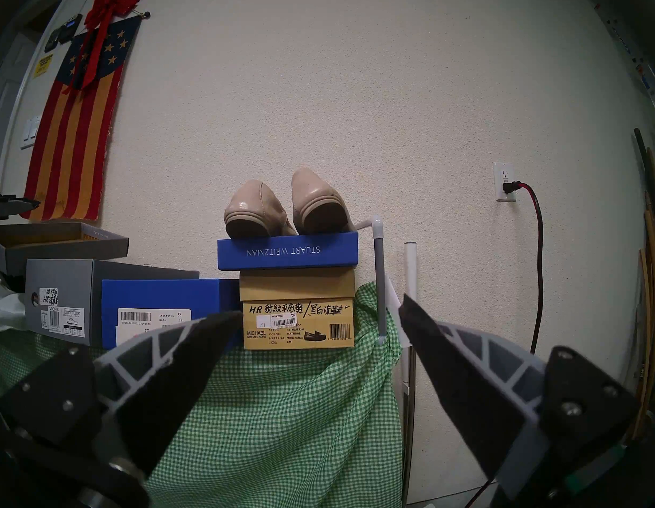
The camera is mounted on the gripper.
[INFO] depth to the point at 297,14: 0.661 m
[INFO] lens-to-point at 573,256 distance: 0.704 m
[INFO] depth reading for the point at 320,156: 0.664 m
[INFO] the point at 424,119 camera depth: 0.681 m
[INFO] the point at 377,436/the point at 199,293 closer to camera: the point at 199,293
[INFO] direct distance the point at 424,119–the point at 297,14: 0.496 m
[INFO] distance the point at 199,293 to the point at 377,436: 0.306 m
[INFO] the point at 453,139 camera range: 0.685 m
